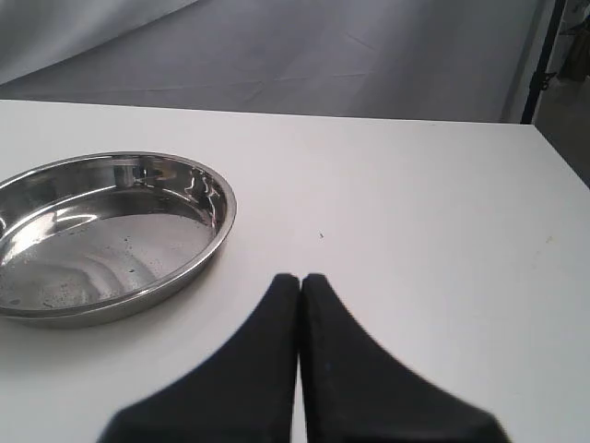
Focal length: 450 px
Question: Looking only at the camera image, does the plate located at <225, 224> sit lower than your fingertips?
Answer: no

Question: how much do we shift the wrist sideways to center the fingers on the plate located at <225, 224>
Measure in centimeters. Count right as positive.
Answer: -5.6

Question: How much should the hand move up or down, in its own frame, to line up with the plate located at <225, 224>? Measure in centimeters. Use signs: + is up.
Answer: -7.6

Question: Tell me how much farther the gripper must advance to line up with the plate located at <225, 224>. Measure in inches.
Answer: 9.8

